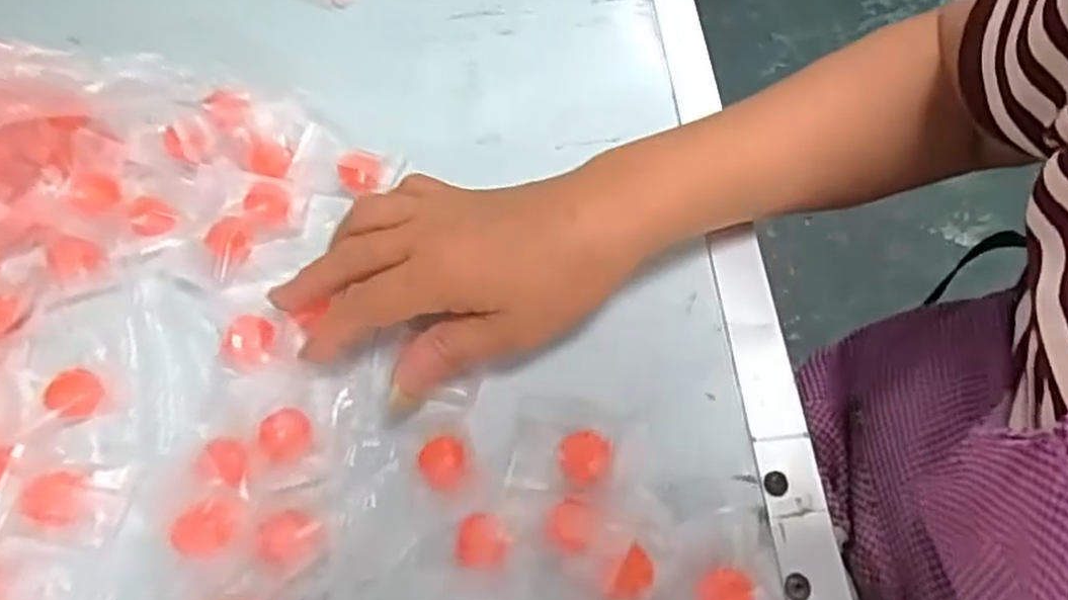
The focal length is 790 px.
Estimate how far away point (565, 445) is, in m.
0.319
